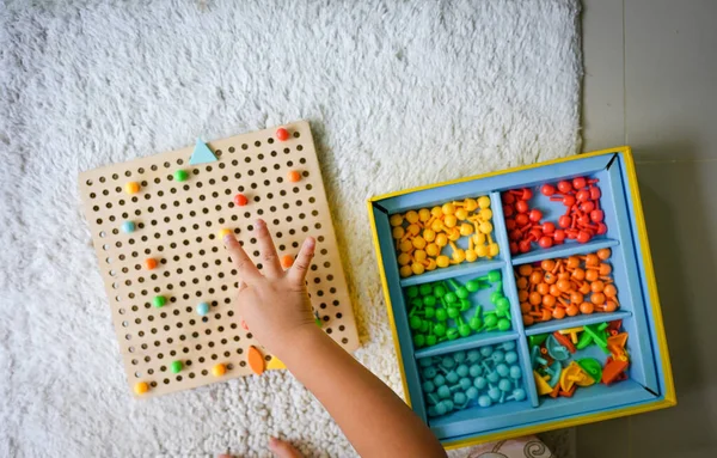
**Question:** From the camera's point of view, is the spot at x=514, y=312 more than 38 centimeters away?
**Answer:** yep

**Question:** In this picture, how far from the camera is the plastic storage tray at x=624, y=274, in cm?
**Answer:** 54 centimeters

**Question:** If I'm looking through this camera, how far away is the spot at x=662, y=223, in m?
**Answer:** 0.59 meters

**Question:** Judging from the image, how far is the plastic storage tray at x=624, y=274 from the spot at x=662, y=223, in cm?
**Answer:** 9 centimeters

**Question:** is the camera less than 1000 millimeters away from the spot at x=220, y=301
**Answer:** yep

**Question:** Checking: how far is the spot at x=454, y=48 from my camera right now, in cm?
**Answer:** 57 centimeters

